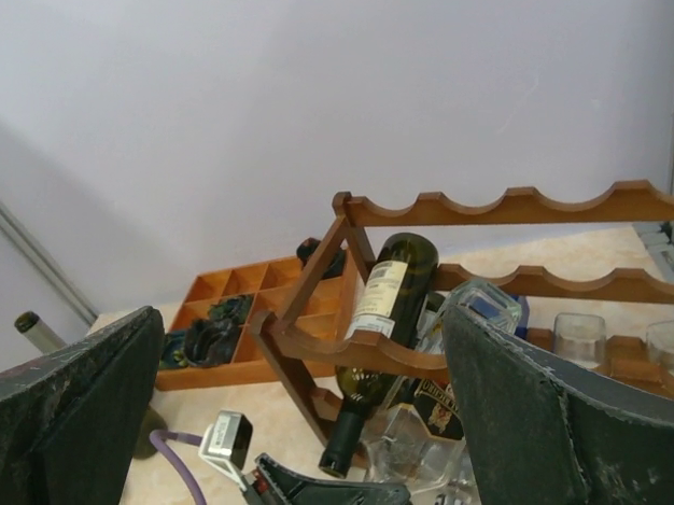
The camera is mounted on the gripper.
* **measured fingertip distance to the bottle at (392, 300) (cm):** 38.4
